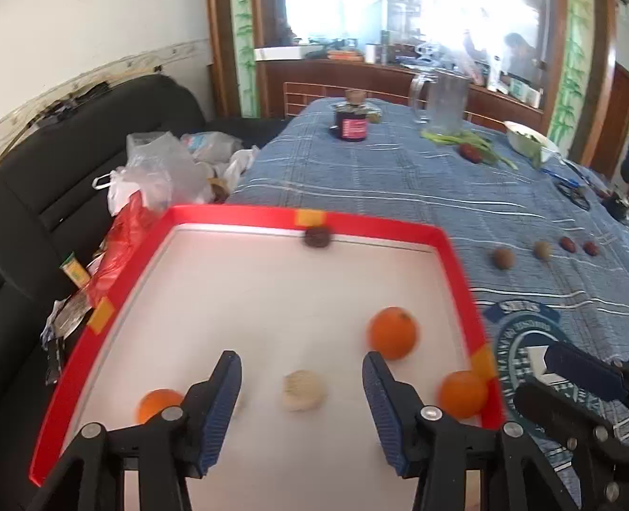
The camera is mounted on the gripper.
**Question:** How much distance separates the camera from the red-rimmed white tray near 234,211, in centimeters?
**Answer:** 26.1 cm

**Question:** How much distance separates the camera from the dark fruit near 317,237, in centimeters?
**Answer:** 25.2 cm

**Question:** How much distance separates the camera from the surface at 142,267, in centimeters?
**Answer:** 21.2 cm

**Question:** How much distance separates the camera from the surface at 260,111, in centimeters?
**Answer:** 132.2 cm

